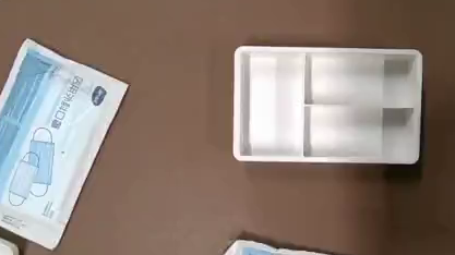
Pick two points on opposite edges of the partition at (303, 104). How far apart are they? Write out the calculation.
True size ≈ 24.1 cm
Edges: (234, 103), (421, 107)
Apparent size = √((421 − 234)² + (107 − 103)²) = 187 px
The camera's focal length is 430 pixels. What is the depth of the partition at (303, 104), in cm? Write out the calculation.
Depth = focal length × true size / apparent size = 430 × 24.1 / 187 = 55.4 cm
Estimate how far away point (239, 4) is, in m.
0.560
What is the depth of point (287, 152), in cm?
56.9
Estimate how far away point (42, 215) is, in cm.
56.9
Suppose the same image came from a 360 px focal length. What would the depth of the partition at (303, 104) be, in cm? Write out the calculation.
Depth = focal length × true size / apparent size = 360 × 24.1 / 187 = 46.4 cm
